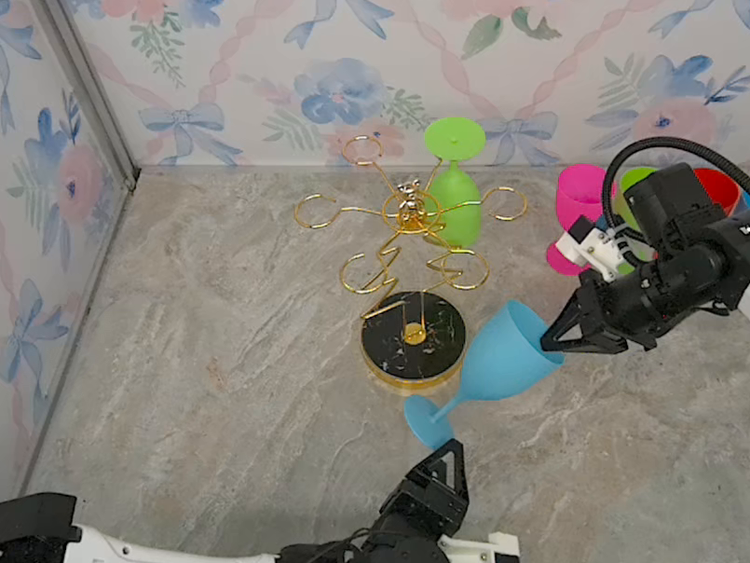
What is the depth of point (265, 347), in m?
1.01
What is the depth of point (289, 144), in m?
1.23
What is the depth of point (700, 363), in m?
1.00
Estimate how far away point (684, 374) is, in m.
0.99
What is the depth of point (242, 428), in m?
0.94
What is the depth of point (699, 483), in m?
0.89
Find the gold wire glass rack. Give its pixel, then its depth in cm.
(413, 333), 99.9 cm
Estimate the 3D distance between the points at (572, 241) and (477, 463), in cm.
34.0
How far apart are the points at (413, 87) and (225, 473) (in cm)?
65.1
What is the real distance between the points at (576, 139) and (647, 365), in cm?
42.9
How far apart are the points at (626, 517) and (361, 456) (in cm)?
34.2
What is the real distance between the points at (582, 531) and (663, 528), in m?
0.10
